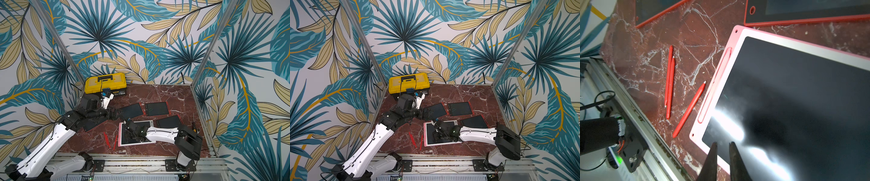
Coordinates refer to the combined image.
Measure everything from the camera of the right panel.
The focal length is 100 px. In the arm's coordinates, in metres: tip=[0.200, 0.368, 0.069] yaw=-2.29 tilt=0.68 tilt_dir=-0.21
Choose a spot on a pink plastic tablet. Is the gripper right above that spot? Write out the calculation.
Pink plastic tablet: pixel (783, 93)
Where the gripper would land: (737, 131)
Error right in the image ~ 0.060 m
Error up in the image ~ 0.048 m
Image right, in the arm's axes = (cos(yaw), sin(yaw)) = (cos(-2.29), sin(-2.29)) = (-0.659, -0.752)
Image up, in the arm's axes = (-sin(yaw), cos(yaw)) = (0.752, -0.659)
Move = error right * image right + error up * image up = 0.060 * (-0.659, -0.752) + 0.048 * (0.752, -0.659) = (-0.003, -0.077) m
Goal = tip + move = (0.200, 0.368) + (-0.003, -0.077) = (0.197, 0.291) m
Length of the move = sqrt((-0.003)**2 + (-0.077)**2) = 0.077 m
Lined up (within 0.02 m)? 0.077 >= 0.02, so no
